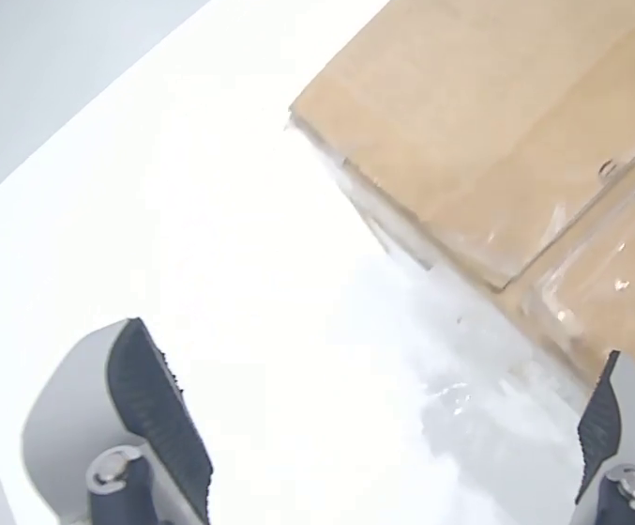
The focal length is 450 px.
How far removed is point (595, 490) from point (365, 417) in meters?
0.25

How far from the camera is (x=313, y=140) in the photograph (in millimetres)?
196

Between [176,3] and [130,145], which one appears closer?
[130,145]

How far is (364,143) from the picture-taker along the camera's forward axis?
0.18 metres

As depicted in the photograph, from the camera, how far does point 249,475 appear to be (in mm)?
326

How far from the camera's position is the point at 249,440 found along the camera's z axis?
33.4 centimetres

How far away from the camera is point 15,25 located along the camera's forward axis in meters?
1.76

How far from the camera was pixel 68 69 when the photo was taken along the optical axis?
157.5 cm

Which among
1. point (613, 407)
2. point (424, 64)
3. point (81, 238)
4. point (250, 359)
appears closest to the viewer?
point (613, 407)

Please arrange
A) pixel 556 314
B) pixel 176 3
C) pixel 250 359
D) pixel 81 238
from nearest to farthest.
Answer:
pixel 556 314 → pixel 250 359 → pixel 81 238 → pixel 176 3

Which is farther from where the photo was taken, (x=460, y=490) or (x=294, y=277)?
(x=294, y=277)

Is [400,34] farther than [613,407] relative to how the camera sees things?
Yes

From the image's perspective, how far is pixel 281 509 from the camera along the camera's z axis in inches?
12.17

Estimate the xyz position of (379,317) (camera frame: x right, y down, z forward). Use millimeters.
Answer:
(45, 41, 328)

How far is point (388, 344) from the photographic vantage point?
31.9 centimetres

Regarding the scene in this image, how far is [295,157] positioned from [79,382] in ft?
1.07

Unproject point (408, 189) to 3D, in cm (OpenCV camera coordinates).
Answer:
(3.4, -2.7, 17.1)

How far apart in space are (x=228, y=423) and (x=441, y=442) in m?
0.17

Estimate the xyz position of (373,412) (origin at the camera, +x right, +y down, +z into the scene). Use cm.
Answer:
(3.9, 10.6, 30.7)

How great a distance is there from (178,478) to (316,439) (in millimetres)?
239

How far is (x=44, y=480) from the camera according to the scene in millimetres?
85

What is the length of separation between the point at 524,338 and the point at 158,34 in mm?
1584

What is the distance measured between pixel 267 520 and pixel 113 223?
30.1 centimetres
